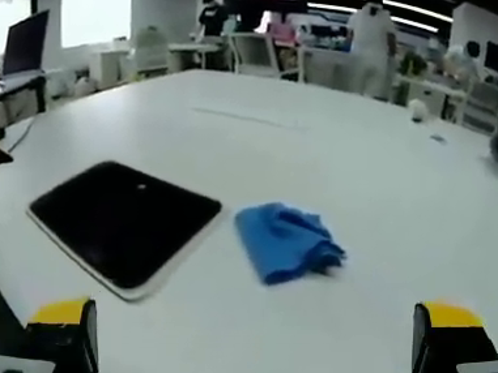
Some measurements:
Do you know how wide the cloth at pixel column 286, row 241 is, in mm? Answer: Approximately 85 mm
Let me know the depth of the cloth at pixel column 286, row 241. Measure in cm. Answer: Approximately 25.8 cm
